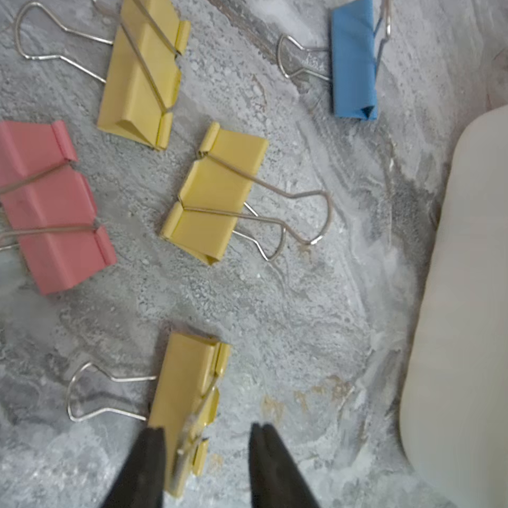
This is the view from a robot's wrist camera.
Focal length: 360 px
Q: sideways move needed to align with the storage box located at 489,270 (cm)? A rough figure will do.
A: 14 centimeters right
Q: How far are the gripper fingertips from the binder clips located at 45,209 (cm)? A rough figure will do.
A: ~8 centimeters
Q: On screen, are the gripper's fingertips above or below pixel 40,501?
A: above
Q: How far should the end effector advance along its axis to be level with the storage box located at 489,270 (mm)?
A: ~89 millimeters
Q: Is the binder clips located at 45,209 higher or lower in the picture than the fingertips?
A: higher
